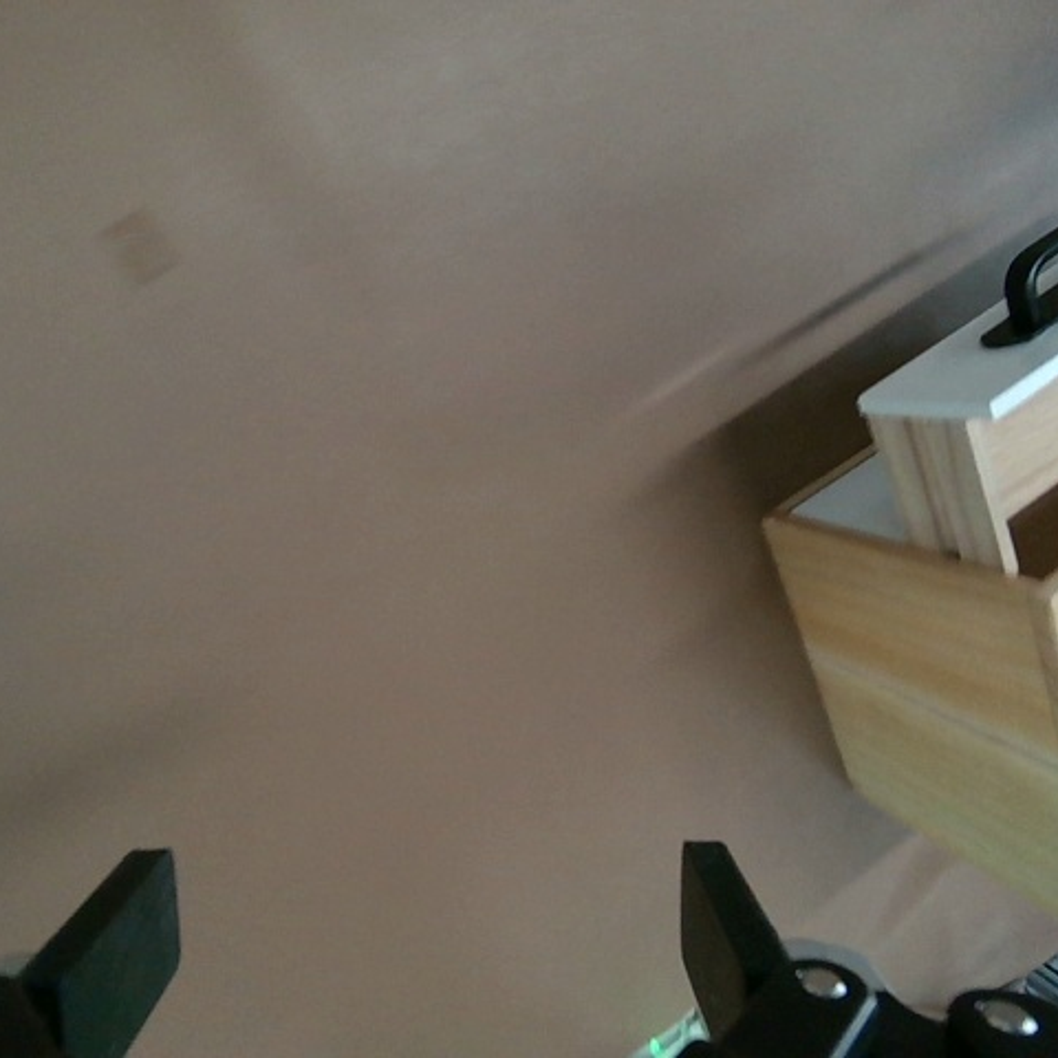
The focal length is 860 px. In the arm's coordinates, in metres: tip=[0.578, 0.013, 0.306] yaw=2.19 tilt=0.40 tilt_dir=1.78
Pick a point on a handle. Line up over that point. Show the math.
Handle: at (1037, 309)
Spot straight below the gripper: (248, 525)
Error right in the image ~ 0.358 m
Error up in the image ~ 0.103 m
Image right, in the arm's axes = (cos(yaw), sin(yaw)) = (cos(2.19), sin(2.19)) = (-0.580, 0.814)
Image up, in the arm's axes = (-sin(yaw), cos(yaw)) = (-0.814, -0.580)
Move = error right * image right + error up * image up = 0.358 * (-0.580, 0.814) + 0.103 * (-0.814, -0.580) = (-0.291, 0.232) m
Target = tip + move = (0.578, 0.013) + (-0.291, 0.232) = (0.287, 0.245) m
Length of the move = sqrt((-0.291)**2 + 0.232**2) = 0.372 m
Already lined up (within 0.02 m)? 0.372 >= 0.02, so no
